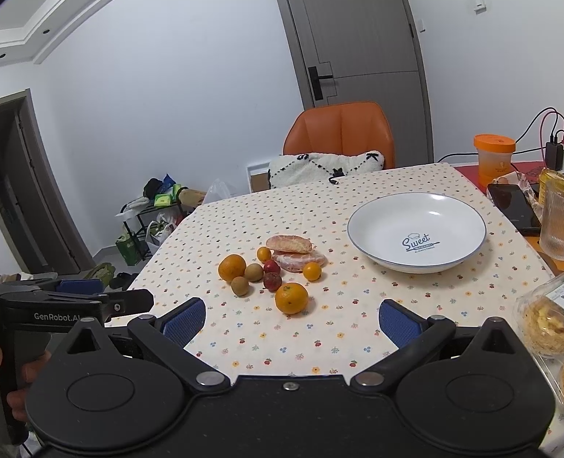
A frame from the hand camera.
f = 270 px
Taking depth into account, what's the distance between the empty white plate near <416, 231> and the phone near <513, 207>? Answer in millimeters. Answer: 210
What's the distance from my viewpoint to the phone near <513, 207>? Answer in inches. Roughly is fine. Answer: 14
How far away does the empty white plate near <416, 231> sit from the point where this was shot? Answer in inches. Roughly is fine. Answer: 15
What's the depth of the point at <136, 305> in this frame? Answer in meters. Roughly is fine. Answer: 0.19
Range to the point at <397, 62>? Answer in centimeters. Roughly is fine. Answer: 148
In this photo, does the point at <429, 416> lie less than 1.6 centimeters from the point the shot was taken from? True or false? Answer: False
